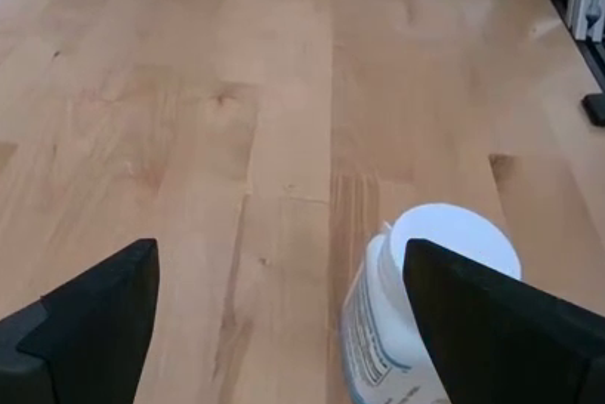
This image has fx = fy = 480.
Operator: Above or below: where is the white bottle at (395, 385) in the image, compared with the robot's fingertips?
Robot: below
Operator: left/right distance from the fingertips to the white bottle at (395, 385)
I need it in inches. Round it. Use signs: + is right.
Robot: 2
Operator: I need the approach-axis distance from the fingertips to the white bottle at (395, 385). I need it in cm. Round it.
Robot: 3
